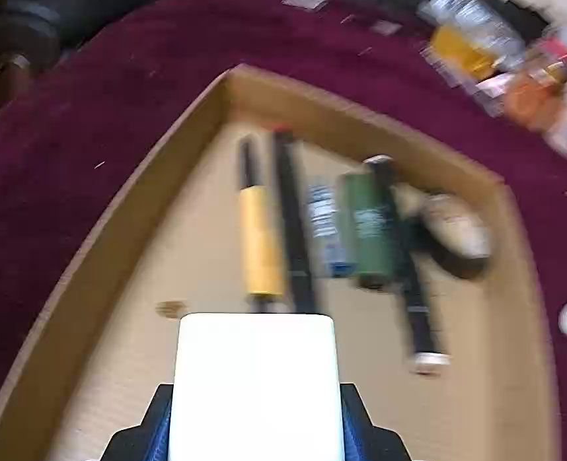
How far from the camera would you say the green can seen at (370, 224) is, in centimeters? approx. 20.8cm
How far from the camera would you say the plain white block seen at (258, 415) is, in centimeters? approx. 9.4cm
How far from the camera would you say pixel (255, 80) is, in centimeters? approx. 23.9cm
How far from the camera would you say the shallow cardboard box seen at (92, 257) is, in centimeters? approx. 13.4cm
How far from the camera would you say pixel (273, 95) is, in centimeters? approx. 24.4cm
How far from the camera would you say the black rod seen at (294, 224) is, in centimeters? approx. 19.5cm
